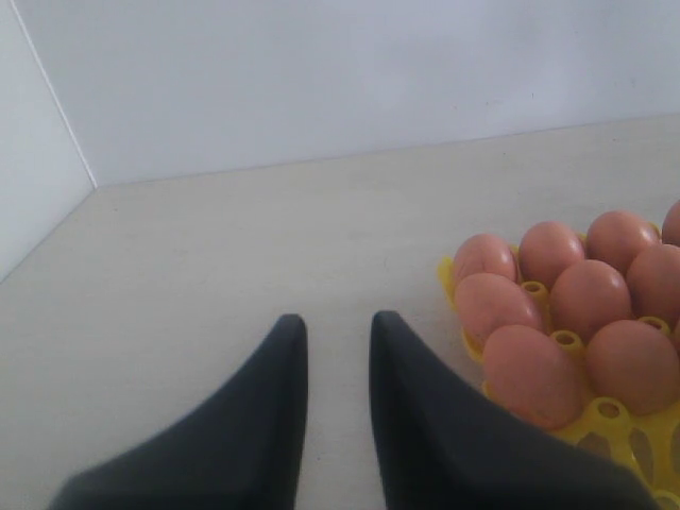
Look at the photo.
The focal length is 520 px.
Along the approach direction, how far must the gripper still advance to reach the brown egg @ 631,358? 4.4 inches.
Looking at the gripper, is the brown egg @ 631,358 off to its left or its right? Right.
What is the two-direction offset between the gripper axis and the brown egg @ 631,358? Right 5.4 inches; down 2.8 inches.
